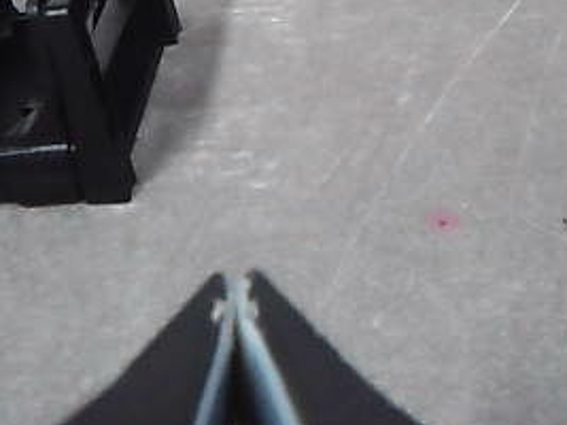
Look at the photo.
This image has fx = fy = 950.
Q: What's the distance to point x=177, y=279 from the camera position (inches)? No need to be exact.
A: 12
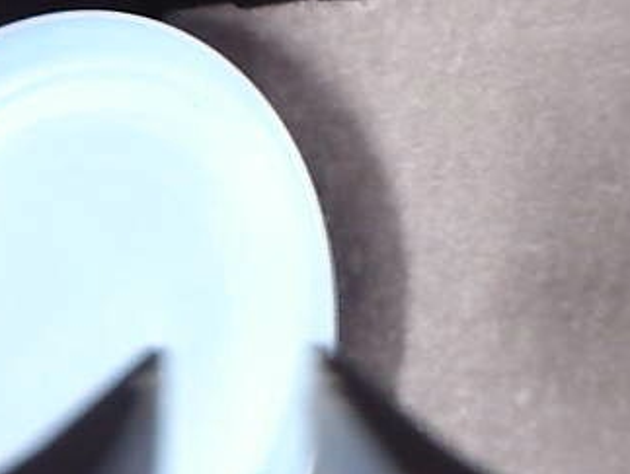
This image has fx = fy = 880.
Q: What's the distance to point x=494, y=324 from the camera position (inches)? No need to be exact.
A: 9
